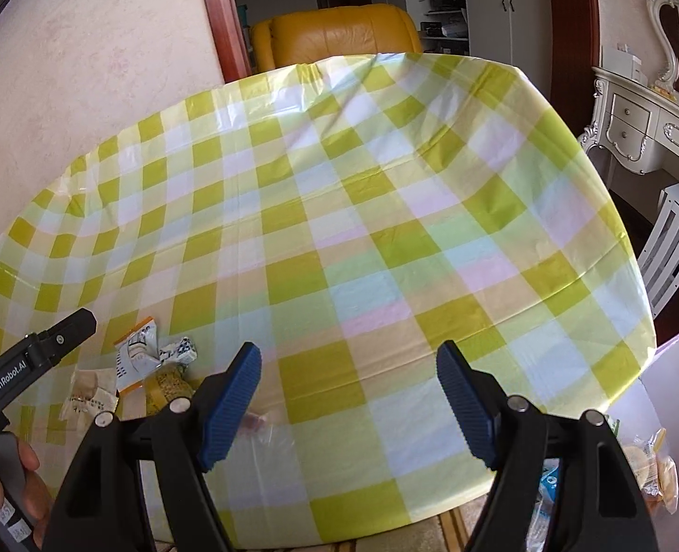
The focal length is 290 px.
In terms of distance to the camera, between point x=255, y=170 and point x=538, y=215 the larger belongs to point x=255, y=170.
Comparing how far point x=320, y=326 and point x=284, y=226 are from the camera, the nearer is point x=320, y=326.
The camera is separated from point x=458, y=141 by 31.0 centimeters.
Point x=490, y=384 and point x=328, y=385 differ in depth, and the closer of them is point x=490, y=384.
